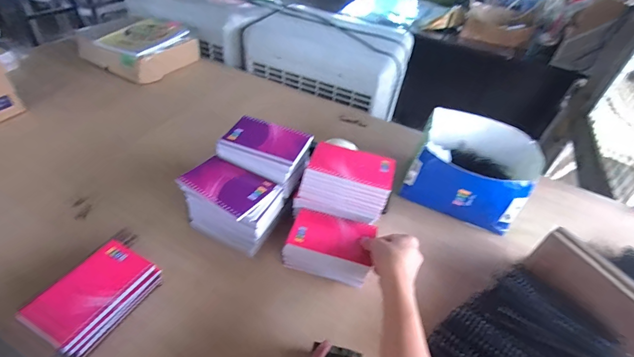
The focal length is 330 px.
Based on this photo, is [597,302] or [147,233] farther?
[147,233]

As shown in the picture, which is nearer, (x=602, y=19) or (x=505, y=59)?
(x=602, y=19)

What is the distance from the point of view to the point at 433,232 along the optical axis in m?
0.672

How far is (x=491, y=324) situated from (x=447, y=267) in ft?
0.612

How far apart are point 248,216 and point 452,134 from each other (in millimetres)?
512

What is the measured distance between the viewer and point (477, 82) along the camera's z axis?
237.9 centimetres

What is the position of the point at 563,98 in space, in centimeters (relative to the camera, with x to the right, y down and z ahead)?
(163.3, -53.1, 216.7)

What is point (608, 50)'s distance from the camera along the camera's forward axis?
1.572 meters

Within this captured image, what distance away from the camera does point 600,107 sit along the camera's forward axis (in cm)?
195.9

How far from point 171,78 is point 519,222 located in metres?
1.011

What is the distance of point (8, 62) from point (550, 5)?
269.4 cm

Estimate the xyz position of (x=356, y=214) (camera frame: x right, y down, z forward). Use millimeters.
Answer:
(62, 56, 516)

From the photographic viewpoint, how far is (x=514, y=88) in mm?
2268

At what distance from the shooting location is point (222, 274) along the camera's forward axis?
51.8cm

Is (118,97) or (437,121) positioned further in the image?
(118,97)

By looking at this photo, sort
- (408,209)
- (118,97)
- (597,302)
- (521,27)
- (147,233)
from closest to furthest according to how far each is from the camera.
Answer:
(597,302)
(147,233)
(408,209)
(118,97)
(521,27)

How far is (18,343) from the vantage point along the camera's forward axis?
45.8 centimetres

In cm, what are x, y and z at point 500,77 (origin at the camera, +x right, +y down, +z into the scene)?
(127.9, -70.1, 227.9)

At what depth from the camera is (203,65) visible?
1.107 m

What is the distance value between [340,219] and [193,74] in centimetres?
76.6

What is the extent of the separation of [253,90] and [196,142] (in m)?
0.259

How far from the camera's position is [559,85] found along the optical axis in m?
2.117

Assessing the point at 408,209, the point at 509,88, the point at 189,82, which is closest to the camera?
the point at 408,209
